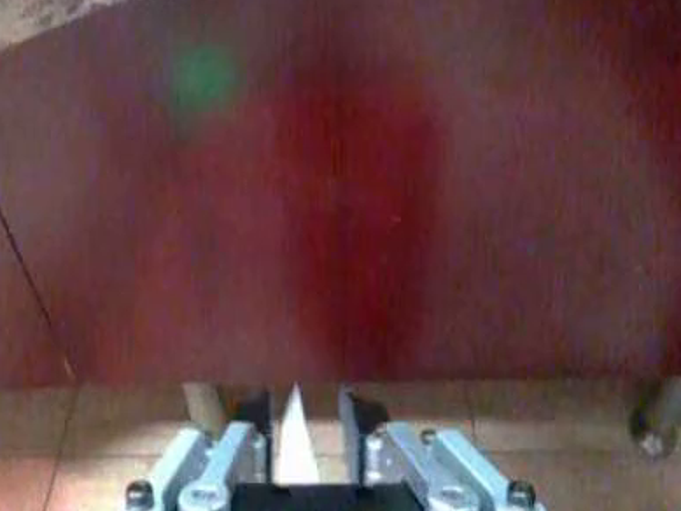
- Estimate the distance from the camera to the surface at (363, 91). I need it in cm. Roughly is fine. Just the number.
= 43
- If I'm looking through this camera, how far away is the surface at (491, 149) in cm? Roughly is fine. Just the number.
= 46
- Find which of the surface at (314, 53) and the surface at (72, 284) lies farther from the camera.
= surface at (72, 284)
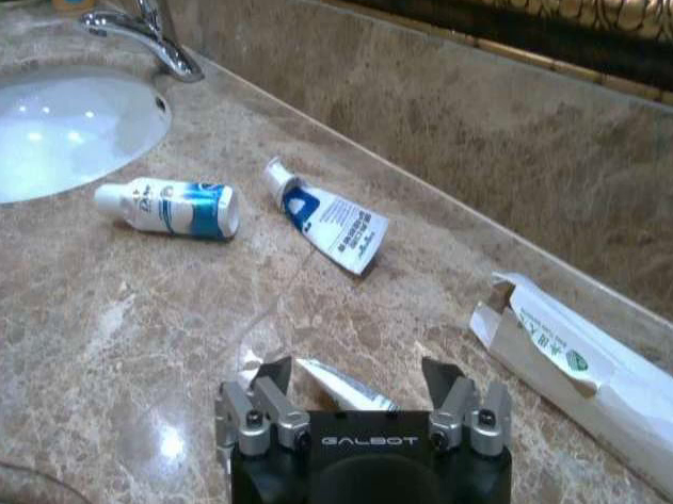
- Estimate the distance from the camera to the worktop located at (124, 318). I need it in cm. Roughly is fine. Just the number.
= 29
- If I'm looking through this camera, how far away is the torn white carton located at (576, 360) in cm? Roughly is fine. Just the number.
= 22
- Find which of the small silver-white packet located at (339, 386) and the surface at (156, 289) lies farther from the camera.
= surface at (156, 289)
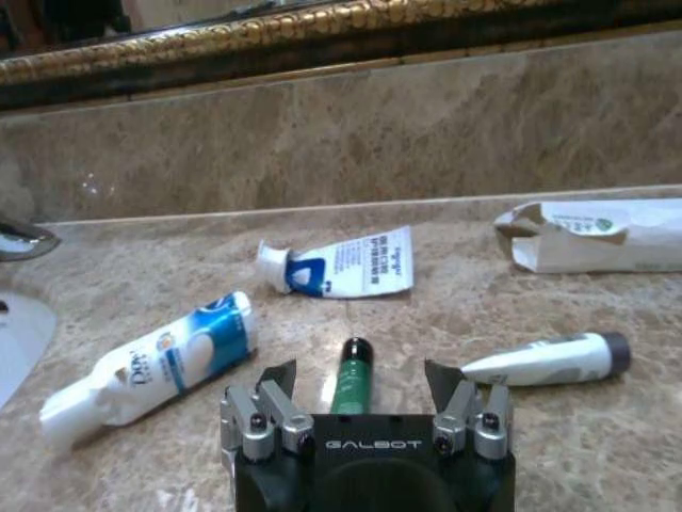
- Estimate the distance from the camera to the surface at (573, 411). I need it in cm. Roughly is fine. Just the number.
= 21
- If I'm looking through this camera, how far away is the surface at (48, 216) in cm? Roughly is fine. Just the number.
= 53
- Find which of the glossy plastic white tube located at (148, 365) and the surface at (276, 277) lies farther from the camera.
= surface at (276, 277)
